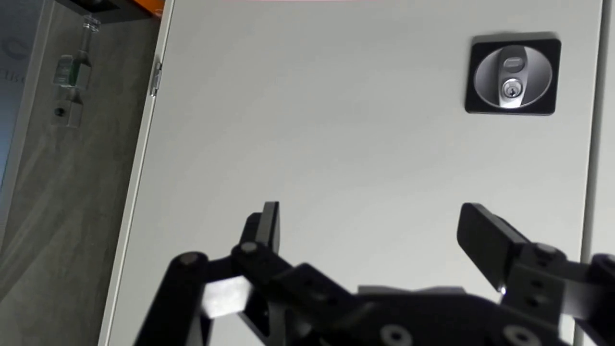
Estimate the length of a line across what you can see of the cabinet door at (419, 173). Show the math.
True size ≈ 63.4 cm
Edge pixels: (132, 173), (586, 173)
Size in pixels = 586 - 132 = 454 px
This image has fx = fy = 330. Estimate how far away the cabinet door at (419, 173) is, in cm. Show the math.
Depth = focal length × true size / size in pixels = 330 × 63.4 / 454 = 46.1 cm
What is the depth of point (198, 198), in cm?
51.7
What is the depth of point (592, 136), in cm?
33.7
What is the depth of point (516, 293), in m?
0.087
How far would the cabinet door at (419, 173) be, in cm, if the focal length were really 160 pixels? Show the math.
Depth = focal length × true size / size in pixels = 160 × 63.4 / 454 = 22.3 cm
